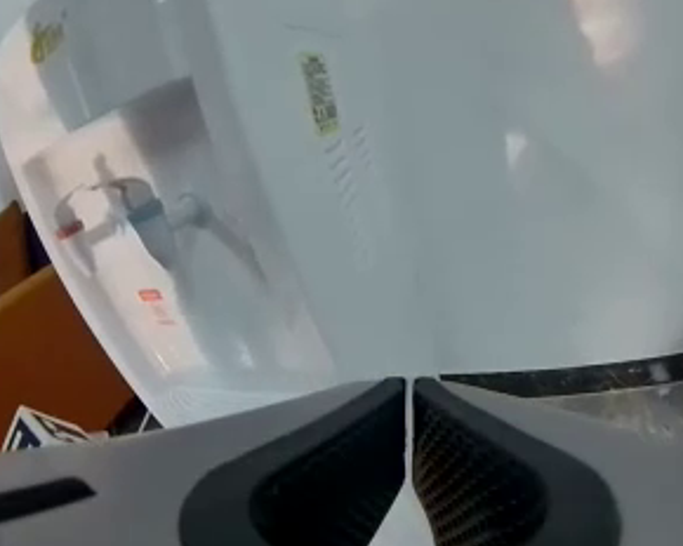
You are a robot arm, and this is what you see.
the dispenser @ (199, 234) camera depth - 10.7 in
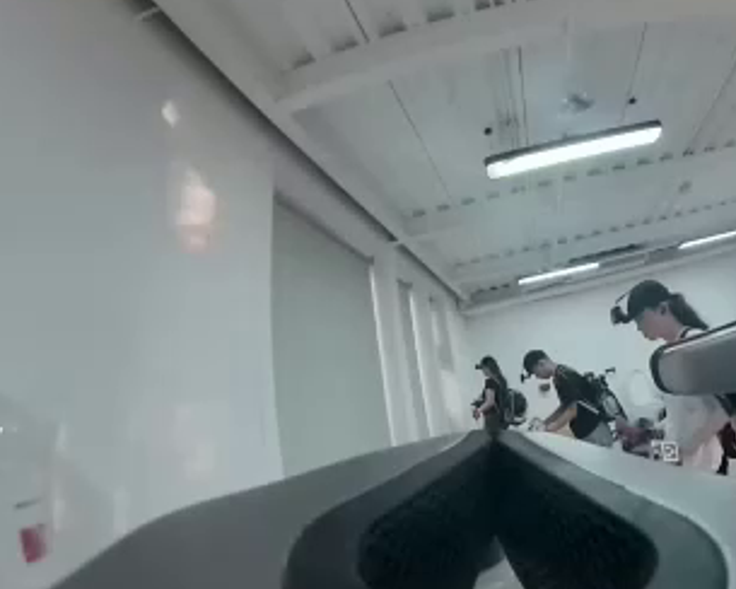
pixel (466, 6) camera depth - 48.8 in
